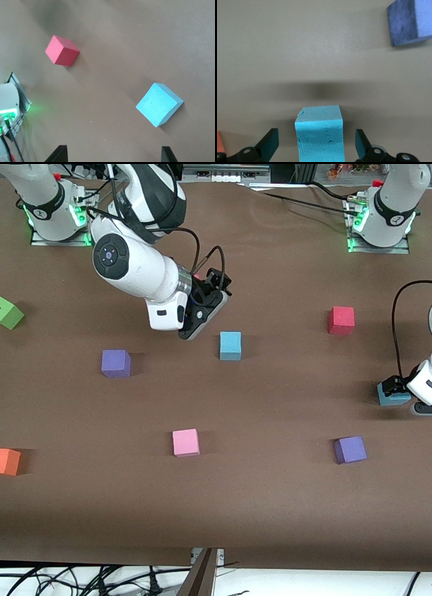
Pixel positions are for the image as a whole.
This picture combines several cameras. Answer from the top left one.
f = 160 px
relative position of the red cube seen at 62,51 wrt fingertips in gripper coords
I need it in centimeters. Number only. Count right and up and forward as positive. (-16.5, 13.8, 29.7)
